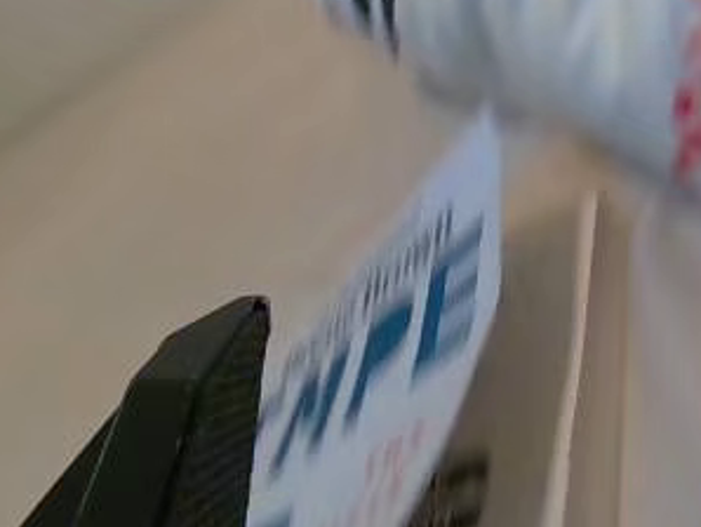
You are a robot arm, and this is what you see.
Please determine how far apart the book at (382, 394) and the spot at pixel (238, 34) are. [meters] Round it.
0.60 meters
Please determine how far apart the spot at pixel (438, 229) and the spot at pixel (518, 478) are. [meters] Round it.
0.09 meters
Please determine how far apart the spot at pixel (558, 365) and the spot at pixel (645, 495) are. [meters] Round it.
0.05 meters
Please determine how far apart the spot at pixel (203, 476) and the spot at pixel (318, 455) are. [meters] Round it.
0.16 meters
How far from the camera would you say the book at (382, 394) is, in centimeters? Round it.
23 centimeters
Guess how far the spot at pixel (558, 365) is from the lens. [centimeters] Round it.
21 centimeters
